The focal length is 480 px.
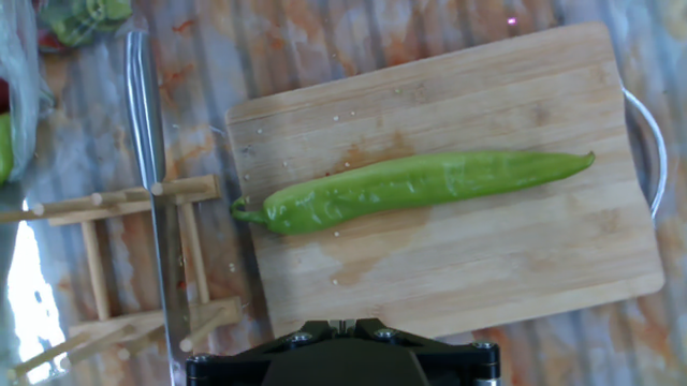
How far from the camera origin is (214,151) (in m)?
0.450

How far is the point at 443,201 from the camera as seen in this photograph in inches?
15.74

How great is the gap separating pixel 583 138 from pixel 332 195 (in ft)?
0.716

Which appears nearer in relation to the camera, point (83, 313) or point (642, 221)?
point (642, 221)

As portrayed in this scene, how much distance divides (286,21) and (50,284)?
0.332 meters

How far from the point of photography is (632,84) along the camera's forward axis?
0.426 meters

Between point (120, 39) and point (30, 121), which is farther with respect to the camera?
point (120, 39)

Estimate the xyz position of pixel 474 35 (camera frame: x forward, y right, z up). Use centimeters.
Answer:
(43.5, 11.4, 14.7)

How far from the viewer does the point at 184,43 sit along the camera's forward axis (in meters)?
0.451

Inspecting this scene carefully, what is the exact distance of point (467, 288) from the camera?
42.0 centimetres

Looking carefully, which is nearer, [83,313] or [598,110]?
[598,110]

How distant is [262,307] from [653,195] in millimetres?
361

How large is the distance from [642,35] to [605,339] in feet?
0.881

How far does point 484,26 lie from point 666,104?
6.78 inches

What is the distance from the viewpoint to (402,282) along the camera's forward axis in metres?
0.422

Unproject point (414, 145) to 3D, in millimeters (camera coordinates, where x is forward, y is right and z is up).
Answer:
(421, 58, 47)

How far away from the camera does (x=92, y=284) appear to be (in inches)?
17.75

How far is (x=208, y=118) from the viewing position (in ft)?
1.477

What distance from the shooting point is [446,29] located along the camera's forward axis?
1.432 ft

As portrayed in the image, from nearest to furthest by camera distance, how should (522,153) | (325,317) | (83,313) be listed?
(522,153) < (325,317) < (83,313)

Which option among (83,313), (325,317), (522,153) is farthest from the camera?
(83,313)

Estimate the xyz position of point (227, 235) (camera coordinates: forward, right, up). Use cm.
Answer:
(45.0, -11.2, -3.3)

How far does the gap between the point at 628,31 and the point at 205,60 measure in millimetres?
379
